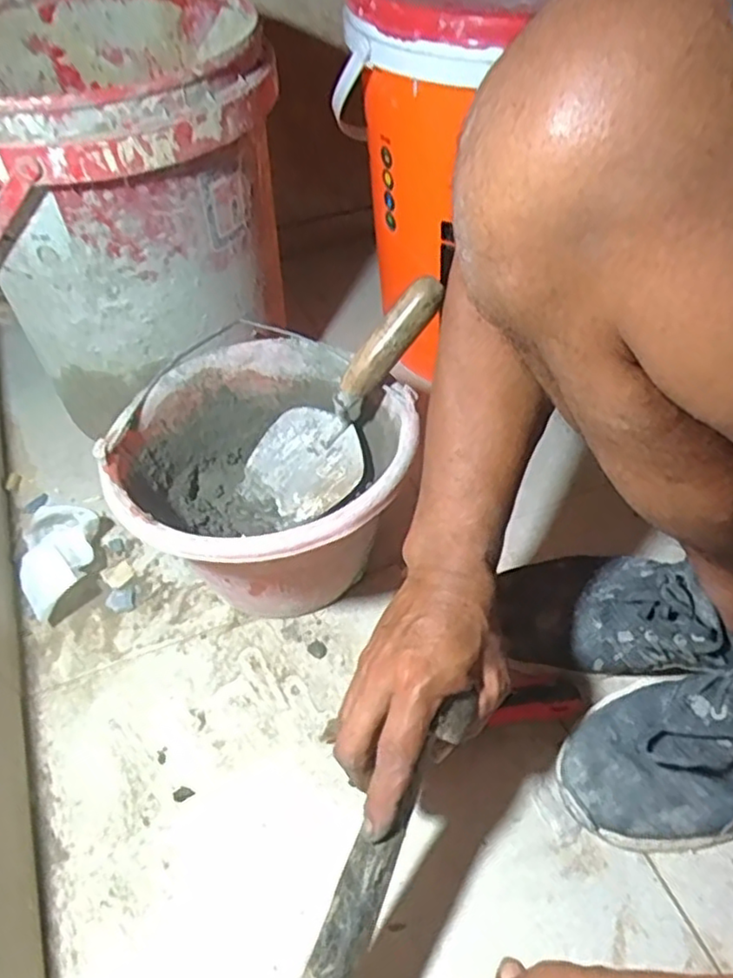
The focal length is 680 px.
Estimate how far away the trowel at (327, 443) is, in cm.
59.0
